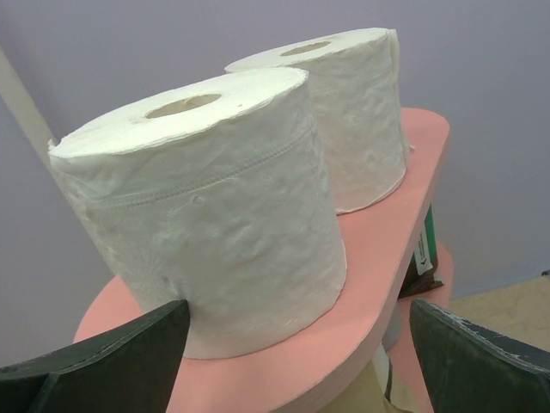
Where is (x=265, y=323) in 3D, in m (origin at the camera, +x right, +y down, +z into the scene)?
(-0.004, 0.048, 0.153)

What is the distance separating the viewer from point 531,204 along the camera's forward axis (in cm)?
55.2

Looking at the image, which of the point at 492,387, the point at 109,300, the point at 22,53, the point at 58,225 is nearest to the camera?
the point at 492,387

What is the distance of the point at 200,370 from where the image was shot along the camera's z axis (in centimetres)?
16.3

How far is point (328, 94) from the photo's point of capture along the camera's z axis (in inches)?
8.17

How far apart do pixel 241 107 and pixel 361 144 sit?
12.2cm

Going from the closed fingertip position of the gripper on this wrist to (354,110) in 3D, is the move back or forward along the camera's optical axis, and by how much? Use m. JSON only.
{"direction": "forward", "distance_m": 0.069}

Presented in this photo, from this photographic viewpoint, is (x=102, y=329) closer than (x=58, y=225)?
Yes

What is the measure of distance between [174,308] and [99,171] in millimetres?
51

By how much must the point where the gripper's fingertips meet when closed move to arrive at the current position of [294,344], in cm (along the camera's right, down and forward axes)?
(-0.1, 2.2, 1.6)

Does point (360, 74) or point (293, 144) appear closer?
point (293, 144)

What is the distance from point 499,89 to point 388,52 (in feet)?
1.133

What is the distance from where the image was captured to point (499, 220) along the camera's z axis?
56.4cm

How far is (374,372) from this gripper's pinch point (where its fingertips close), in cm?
10.1

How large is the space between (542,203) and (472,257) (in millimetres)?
136

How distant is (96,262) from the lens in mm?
545

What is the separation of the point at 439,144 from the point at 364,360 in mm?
214

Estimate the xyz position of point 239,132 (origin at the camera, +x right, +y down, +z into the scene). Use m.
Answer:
(-0.011, -0.022, 0.116)

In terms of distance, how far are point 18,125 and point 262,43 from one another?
11.71 inches

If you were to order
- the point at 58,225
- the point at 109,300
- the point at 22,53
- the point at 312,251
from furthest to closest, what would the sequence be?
the point at 58,225, the point at 22,53, the point at 109,300, the point at 312,251

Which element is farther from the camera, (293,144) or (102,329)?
(102,329)

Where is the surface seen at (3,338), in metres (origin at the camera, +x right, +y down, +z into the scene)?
(-0.419, 0.205, 0.604)

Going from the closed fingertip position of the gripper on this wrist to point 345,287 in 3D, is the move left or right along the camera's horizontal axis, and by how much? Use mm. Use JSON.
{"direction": "right", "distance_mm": 27}

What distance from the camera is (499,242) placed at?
58.2 cm

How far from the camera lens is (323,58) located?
0.200 meters

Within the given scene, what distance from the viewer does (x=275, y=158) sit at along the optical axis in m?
0.127

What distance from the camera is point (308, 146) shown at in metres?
0.140
